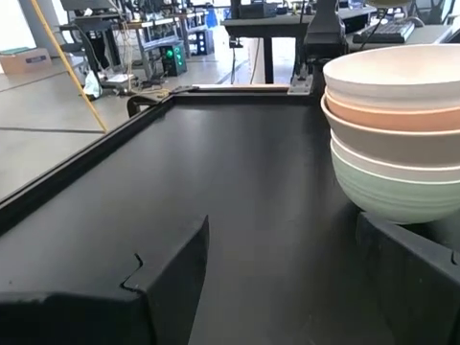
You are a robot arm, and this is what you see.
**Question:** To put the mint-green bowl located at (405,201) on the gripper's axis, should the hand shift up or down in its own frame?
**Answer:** down

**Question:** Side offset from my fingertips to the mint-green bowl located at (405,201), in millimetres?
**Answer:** right by 116 mm

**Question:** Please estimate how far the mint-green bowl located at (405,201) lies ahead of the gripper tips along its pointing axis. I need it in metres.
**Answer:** 0.143 m

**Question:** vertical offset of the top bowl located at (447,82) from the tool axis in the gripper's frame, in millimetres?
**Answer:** up by 43 mm

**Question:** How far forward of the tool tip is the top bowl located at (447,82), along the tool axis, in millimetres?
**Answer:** 125 mm

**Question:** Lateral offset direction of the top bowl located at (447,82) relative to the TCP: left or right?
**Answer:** right

